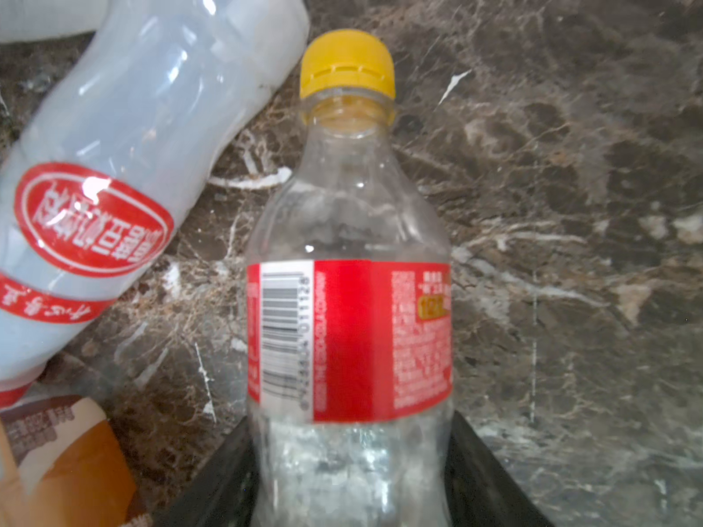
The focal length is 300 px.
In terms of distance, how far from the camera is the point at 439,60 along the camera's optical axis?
0.424ft

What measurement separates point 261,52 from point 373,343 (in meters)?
0.090

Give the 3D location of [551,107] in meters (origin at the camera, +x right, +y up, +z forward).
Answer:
(0.084, 0.061, 0.124)

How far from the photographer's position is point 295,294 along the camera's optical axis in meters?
0.063

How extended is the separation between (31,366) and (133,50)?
0.126 meters

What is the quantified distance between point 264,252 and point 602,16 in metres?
0.166

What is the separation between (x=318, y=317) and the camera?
62mm

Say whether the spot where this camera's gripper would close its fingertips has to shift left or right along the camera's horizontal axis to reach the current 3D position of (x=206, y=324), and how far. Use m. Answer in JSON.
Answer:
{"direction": "left", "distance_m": 0.068}

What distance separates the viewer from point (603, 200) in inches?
4.76

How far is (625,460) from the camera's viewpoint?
0.118 meters

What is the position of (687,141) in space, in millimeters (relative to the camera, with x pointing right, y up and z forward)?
(135, 46, 118)

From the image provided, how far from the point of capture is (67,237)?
3.70 inches

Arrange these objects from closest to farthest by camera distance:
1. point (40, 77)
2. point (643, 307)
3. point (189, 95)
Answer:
point (189, 95) < point (643, 307) < point (40, 77)

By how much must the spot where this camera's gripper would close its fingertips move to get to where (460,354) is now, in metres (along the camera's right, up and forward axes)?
(0.046, 0.014, 0.030)

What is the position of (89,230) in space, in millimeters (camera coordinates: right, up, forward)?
(-85, 10, 95)

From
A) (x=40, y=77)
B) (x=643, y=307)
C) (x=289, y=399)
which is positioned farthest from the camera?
(x=40, y=77)

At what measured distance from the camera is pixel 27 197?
8.9cm

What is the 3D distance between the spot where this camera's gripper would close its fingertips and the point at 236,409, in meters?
0.067

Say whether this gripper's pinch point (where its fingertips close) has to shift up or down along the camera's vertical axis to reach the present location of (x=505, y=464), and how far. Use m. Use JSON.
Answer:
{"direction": "down", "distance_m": 0.028}

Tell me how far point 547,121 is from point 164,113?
14.6cm

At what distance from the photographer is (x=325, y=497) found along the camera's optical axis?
0.064 m

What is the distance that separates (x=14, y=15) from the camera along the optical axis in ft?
0.411

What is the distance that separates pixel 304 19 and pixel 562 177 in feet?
0.375

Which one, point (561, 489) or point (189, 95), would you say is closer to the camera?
point (189, 95)

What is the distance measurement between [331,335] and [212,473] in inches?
1.70

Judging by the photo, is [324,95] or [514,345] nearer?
[324,95]
